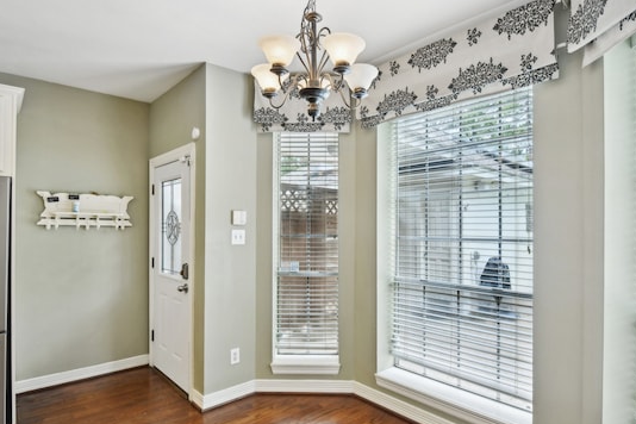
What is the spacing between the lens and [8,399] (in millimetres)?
2545

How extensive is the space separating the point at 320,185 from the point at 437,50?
4.31 feet

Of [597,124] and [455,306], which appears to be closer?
[597,124]

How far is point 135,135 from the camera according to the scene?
12.5ft

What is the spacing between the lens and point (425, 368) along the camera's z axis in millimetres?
2668

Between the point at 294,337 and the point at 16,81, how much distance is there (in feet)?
10.3

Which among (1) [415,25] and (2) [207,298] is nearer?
(1) [415,25]

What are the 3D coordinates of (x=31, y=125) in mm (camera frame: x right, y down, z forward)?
(-2427, -730, 3316)

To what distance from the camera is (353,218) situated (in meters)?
3.02

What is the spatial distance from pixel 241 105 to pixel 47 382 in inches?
115

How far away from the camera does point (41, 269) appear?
131 inches

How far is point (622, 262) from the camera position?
5.58 feet

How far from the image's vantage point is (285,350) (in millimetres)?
3095

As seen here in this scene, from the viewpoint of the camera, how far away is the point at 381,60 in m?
2.81

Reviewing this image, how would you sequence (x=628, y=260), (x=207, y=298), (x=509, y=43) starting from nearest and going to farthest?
(x=628, y=260) < (x=509, y=43) < (x=207, y=298)

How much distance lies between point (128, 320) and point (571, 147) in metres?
3.94

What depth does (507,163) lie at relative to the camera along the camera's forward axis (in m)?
2.20

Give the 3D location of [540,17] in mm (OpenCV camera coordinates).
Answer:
(1203, -1051, 1970)

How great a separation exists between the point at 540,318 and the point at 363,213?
144 centimetres

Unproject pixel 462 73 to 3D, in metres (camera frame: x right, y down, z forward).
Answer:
(0.91, -0.87, 2.30)

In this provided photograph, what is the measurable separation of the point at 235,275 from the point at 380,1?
7.09 ft

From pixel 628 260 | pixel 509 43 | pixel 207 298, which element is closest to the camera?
pixel 628 260

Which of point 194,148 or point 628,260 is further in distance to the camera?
point 194,148
